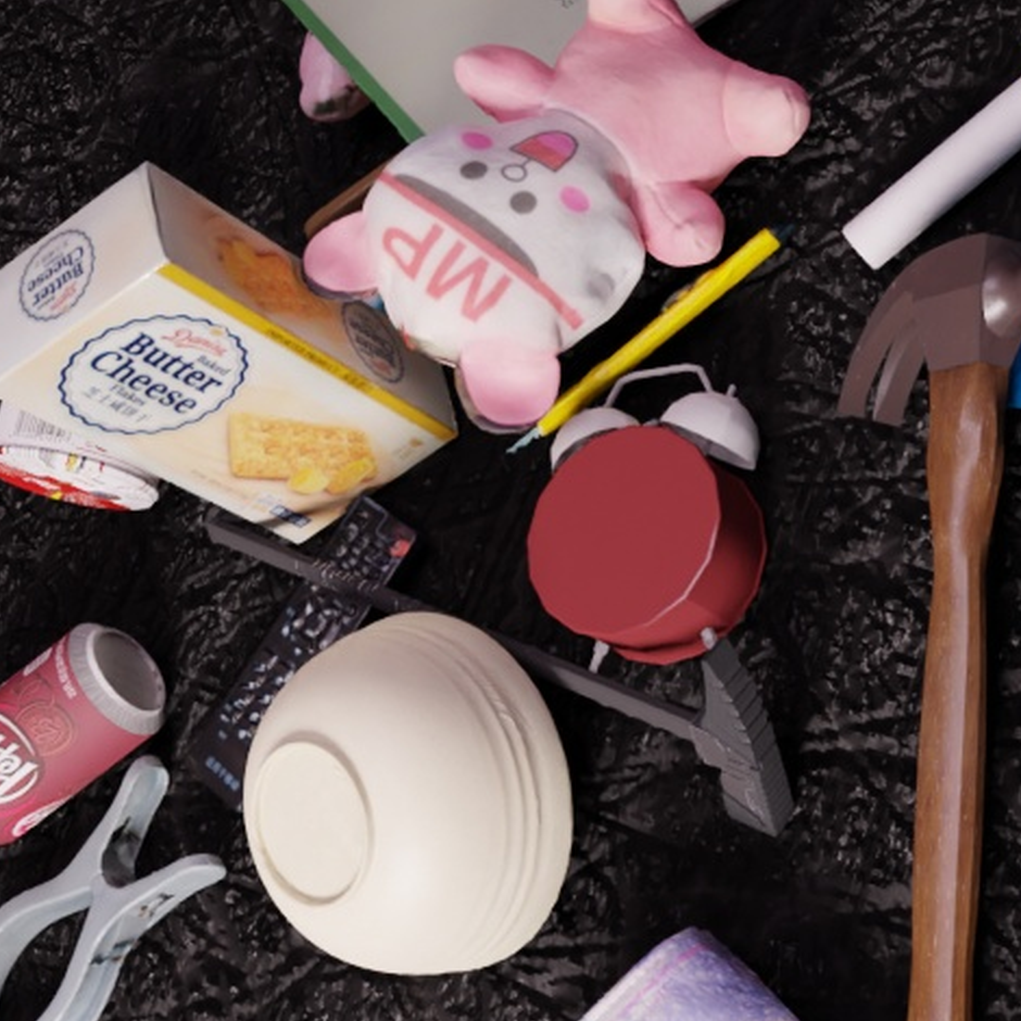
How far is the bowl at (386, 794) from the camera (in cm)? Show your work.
Opposite edges: (407, 612), (407, 977)
Actual size parallel to the image plane ≈ 14.9 cm
Apparent size = 977 − 612 = 365 px
Focal length ≈ 1990 px
Depth = focal length × actual size ÷ apparent size = 1990 × 14.9 ÷ 365 = 81.2 cm
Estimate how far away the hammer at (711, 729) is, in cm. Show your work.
Opposite edges: (205, 515), (786, 825)
Actual size parallel to the image plane ≈ 28.1 cm
Apparent size = √((786 − 205)² + (825 − 515)²) = 659 px
Depth = focal length × actual size ÷ apparent size = 1990 × 28.1 ÷ 659 = 84.9 cm
